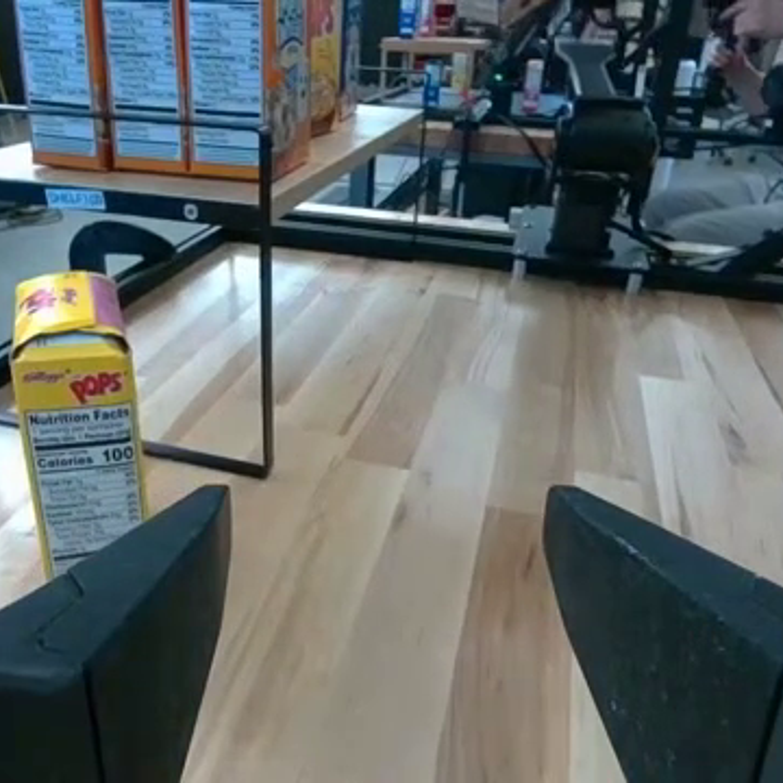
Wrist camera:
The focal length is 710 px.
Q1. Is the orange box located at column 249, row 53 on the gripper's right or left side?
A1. Left.

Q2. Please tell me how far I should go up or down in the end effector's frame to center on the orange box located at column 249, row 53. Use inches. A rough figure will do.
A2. Up by 4 inches.

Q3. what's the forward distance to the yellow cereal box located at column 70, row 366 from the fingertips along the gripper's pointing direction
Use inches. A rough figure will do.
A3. Roughly 5 inches.

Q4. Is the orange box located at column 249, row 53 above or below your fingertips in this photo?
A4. Above.

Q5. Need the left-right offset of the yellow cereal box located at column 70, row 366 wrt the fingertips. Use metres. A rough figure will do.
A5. Left by 0.10 metres.

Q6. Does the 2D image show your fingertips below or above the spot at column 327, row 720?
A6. Above.

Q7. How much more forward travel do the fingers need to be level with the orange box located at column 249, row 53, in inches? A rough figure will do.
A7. Roughly 10 inches.

